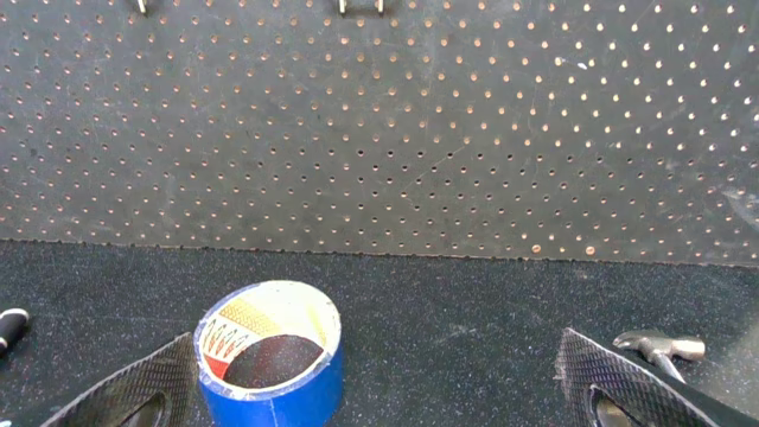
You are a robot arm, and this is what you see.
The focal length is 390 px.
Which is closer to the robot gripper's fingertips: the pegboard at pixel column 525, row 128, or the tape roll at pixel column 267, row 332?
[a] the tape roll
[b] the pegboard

[a]

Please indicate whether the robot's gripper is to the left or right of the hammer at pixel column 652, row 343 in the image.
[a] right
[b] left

[b]

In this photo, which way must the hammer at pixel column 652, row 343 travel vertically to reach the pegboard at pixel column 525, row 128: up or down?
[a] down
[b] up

[b]

